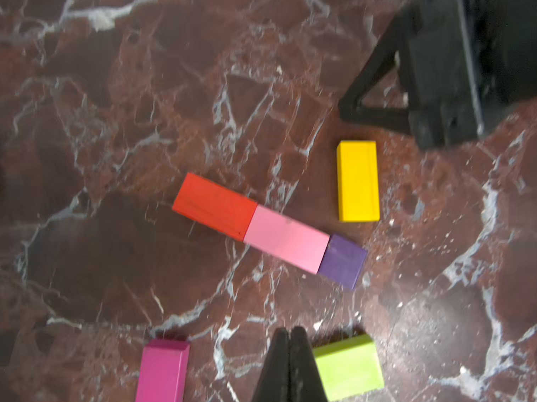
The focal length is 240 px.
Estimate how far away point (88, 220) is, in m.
0.193
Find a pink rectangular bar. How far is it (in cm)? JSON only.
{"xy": [286, 245], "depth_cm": 18.0}
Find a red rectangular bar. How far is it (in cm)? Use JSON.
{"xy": [215, 206], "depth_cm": 18.2}
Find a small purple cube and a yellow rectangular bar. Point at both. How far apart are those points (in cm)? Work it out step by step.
Small purple cube: at (342, 261), depth ≈ 18.0 cm
Yellow rectangular bar: at (357, 181), depth ≈ 18.8 cm
Gap across the image ≈ 5.9 cm
Depth gap = 18.8 − 18.0 = 0.8 cm
Total distance = √(gap across the image² + depth gap²) = √(5.9² + 0.8²) = 6.0 cm
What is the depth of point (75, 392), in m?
0.178
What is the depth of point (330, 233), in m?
0.197
